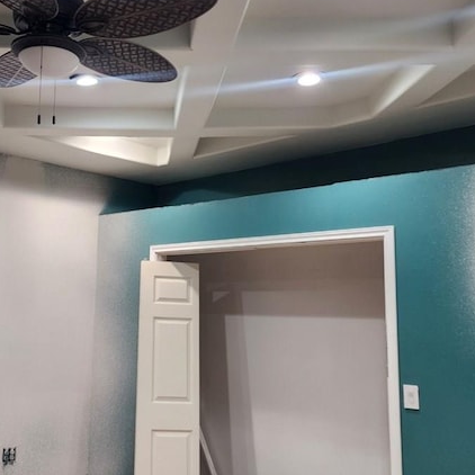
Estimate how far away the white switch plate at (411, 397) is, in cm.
284.4
